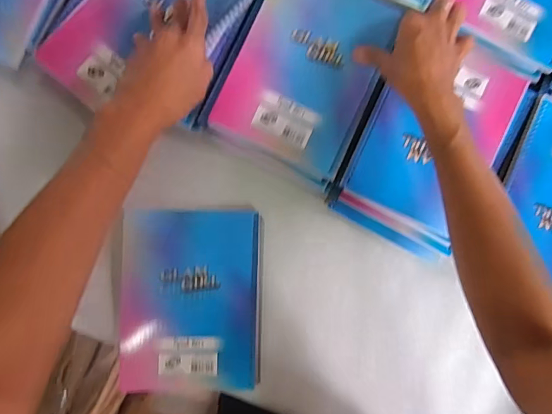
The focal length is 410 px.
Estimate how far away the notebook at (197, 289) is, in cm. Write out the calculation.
Endpoints: (185, 210), (185, 391)
Actual size ~ 19.9 cm
Size in pixels = 391 - 210 = 181 px
Distance from the camera = focal length * actual size / size in pixels = 410 * 19.9 / 181 = 45.1 cm
